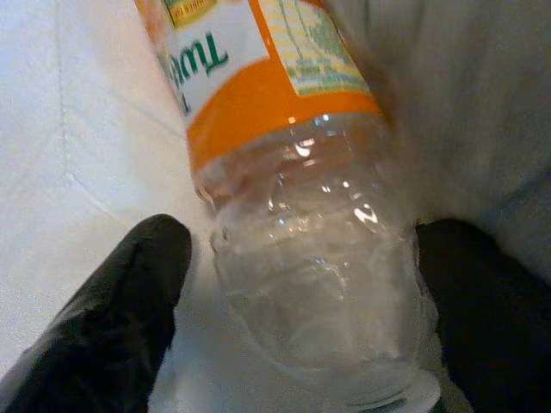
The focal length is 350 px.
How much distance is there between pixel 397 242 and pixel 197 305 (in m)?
0.06

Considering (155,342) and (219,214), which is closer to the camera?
(155,342)

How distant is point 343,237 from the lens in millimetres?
86

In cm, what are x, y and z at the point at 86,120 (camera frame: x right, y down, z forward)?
(-7.1, -3.1, 12.9)

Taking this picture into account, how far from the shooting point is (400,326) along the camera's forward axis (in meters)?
0.09

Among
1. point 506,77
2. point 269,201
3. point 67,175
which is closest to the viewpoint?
point 506,77

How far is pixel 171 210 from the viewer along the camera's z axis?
117mm

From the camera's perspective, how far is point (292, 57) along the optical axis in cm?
8.0

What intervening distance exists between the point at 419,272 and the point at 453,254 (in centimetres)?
1.2

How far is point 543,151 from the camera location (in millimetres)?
67

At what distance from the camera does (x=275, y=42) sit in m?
0.08

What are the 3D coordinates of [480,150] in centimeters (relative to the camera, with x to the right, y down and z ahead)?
(4.8, -1.2, 8.0)

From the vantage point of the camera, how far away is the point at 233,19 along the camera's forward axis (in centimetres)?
8.2

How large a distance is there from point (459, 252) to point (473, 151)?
0.95 inches

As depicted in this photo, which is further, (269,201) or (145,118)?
(145,118)

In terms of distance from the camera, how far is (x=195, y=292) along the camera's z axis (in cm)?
10.4

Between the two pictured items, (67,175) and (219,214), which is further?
(67,175)

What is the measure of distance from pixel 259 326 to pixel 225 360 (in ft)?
0.06

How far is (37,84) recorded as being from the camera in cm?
13.5

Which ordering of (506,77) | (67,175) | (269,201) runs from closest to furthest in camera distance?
(506,77), (269,201), (67,175)

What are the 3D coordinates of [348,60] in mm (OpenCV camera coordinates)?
(19, -36, 88)

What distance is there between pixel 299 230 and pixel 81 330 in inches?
1.94

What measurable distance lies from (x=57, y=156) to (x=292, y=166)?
3.62 inches
